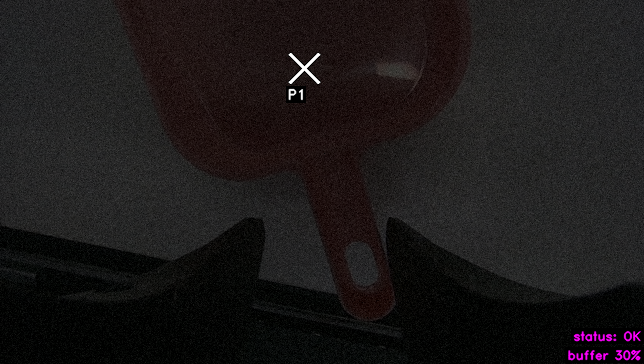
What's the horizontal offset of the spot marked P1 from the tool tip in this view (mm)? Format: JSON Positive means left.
{"left_mm": 10}
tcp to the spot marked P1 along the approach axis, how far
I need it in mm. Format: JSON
{"result_mm": 66}
